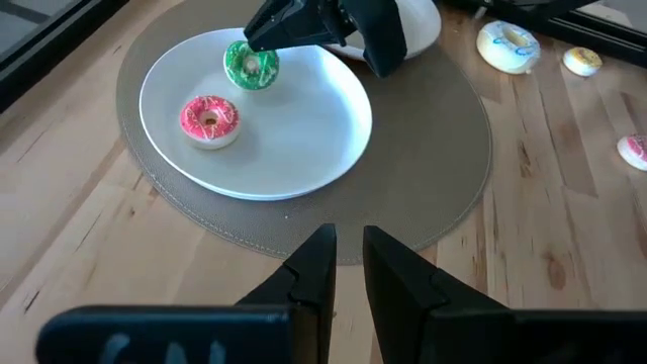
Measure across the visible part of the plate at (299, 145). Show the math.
Real size ≈ 19.8 cm
Edge pixels: (140, 90), (367, 143)
Size in the image = √((367 - 140)² + (143 - 90)²) = 233 px
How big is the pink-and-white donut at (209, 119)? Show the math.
Real size ≈ 4.7 cm
Edge pixels: (180, 122), (239, 122)
Size in the image = 239 - 180 = 59 px
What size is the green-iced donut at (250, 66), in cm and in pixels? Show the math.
Real size ≈ 5.1 cm
Edge pixels: (224, 58), (276, 75)
Size in the image = √((276 - 224)² + (75 - 58)²) = 55 px
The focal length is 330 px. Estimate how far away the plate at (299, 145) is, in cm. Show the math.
Depth = focal length × real size / size in the image = 330 × 19.8 / 233 = 28.0 cm
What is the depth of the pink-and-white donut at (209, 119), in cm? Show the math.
Depth = focal length × real size / size in the image = 330 × 4.7 / 59 = 26.3 cm
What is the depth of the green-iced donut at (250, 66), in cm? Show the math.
Depth = focal length × real size / size in the image = 330 × 5.1 / 55 = 30.6 cm
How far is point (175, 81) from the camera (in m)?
0.298
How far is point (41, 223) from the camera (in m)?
0.226
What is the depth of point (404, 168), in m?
0.317
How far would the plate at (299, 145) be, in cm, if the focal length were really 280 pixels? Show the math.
Depth = focal length × real size / size in the image = 280 × 19.8 / 233 = 23.8 cm
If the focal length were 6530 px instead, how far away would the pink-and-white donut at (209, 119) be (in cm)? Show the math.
Depth = focal length × real size / size in the image = 6530 × 4.7 / 59 = 520.2 cm
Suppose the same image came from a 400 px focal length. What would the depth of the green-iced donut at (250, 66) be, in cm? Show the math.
Depth = focal length × real size / size in the image = 400 × 5.1 / 55 = 37.1 cm
